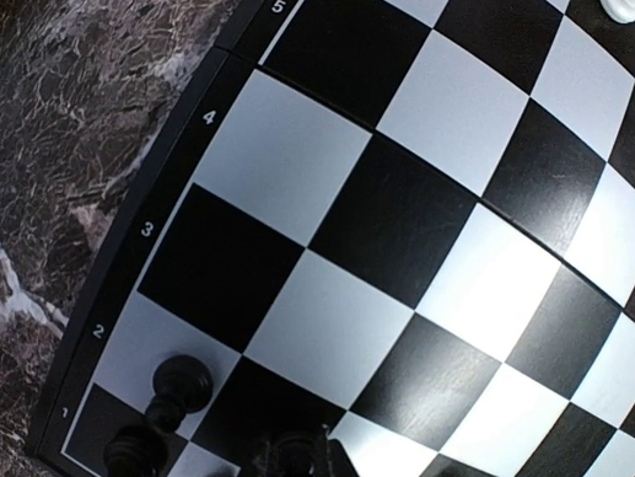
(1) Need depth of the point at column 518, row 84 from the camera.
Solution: Somewhere near 3.9 inches.
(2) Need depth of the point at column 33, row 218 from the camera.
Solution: Somewhere near 4.4 inches.
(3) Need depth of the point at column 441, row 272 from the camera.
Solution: Somewhere near 4.0 inches.
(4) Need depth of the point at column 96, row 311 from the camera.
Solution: Somewhere near 3.9 inches.
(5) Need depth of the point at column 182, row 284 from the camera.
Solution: Somewhere near 3.9 inches.
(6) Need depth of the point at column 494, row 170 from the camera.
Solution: Somewhere near 4.0 inches.
